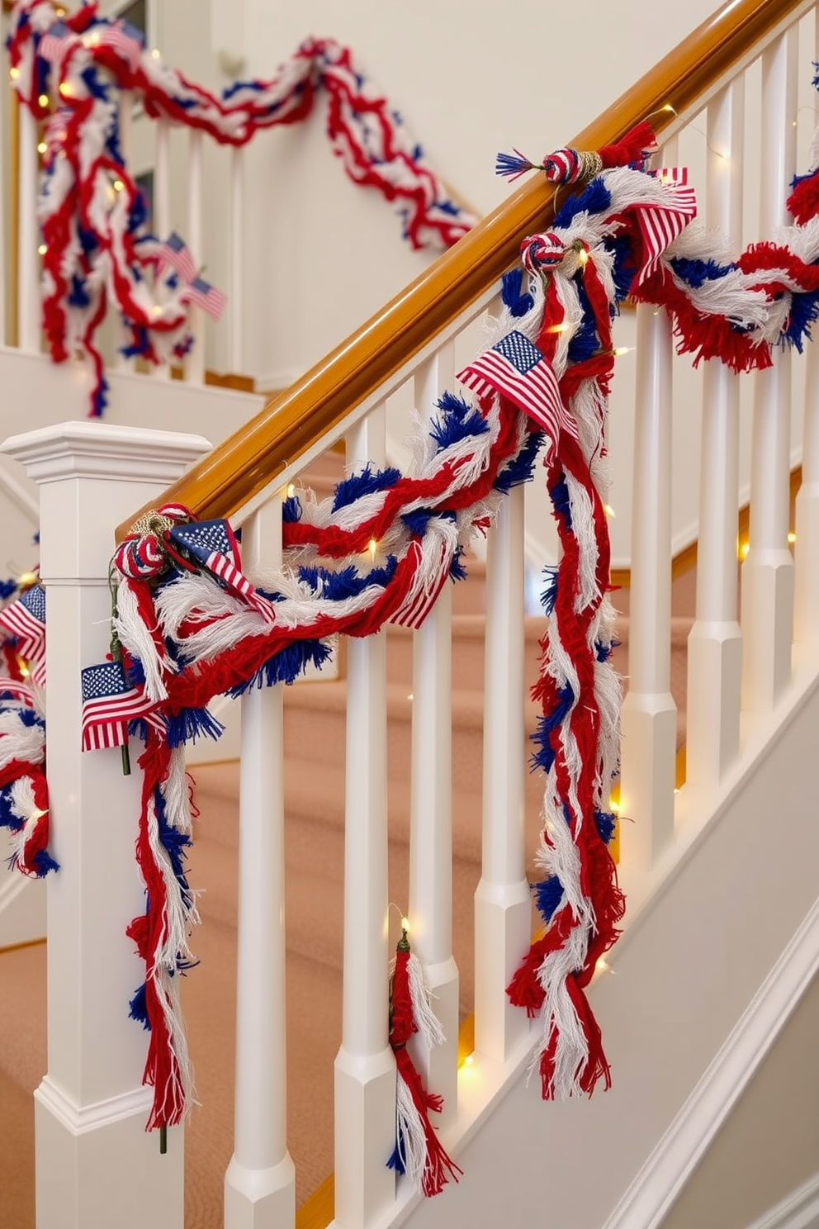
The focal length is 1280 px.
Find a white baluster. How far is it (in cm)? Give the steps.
Position in the image: (433, 798)
Edge pixels: (428, 362), (440, 1123)
Size in the image = sqrt((440 - 428)**2 + (1123 - 362)**2) = 761 px
Actual size ~ 81.3 cm
Depth = focal length * actual size / size in the image = 1280 * 81.3 / 761 = 136.7 cm
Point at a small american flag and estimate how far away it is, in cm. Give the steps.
Position in the image: (522, 383)
Edge pixels: (486, 350), (576, 435)
Size in the image = sqrt((576 - 486)**2 + (435 - 350)**2) = 124 px
Actual size ~ 12.3 cm
Depth = focal length * actual size / size in the image = 1280 * 12.3 / 124 = 127.0 cm
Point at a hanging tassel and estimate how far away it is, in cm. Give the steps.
Position in the image: (409, 1087)
Edge pixels: (404, 929), (426, 1195)
Size in the image = sqrt((426 - 404)**2 + (1195 - 929)**2) = 267 px
Actual size ~ 27.8 cm
Depth = focal length * actual size / size in the image = 1280 * 27.8 / 267 = 133.3 cm
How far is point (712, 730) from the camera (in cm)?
156.1
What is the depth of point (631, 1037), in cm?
152.2
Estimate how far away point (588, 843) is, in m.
1.369
